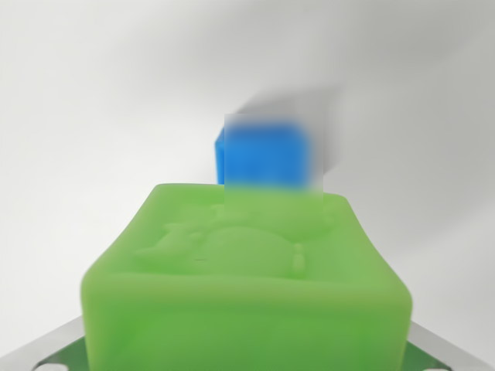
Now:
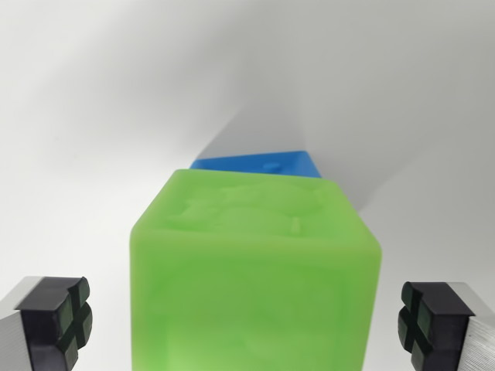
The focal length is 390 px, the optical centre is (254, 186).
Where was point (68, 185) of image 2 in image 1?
[135, 143]
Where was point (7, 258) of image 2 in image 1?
[88, 193]
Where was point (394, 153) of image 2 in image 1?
[356, 127]
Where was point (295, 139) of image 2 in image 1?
[290, 116]
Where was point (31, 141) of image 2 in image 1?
[113, 111]
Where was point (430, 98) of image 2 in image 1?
[379, 91]
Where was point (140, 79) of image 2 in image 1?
[189, 72]
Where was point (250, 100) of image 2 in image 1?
[261, 89]
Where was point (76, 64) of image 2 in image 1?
[148, 61]
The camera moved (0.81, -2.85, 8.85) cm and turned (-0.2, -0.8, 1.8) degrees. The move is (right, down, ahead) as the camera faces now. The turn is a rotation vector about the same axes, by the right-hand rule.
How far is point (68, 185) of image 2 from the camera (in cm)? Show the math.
Same point in image 1: (135, 143)
Lens distortion: small
With the camera's turn undone = (135, 143) rotated by (0.2, 0.8, -1.8) degrees = (140, 145)
Parallax in x = 140 − 68 = 72 px
Pixels from centre = 140 − 254 = -114 px
Depth = (focal length × move right − pixels from centre × move ahead) / parallax = (390 × 0.81 − (-114) × 8.85) / 72 = (315.9 − (-1008.9)) / 72 = 1324.8 / 72 = 18.4 cm
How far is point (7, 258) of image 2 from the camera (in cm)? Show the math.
Same point in image 1: (88, 193)
Lens distortion: small
With the camera's turn undone = (88, 193) rotated by (0.2, 0.8, -1.8) degrees = (95, 197)
Parallax in x = 95 − 7 = 88 px
Pixels from centre = 95 − 254 = -159 px
Depth = (focal length × move right − pixels from centre × move ahead) / parallax = (390 × 0.81 − (-159) × 8.85) / 88 = (315.9 − (-1407.15)) / 88 = 1723.05 / 88 = 19.6 cm
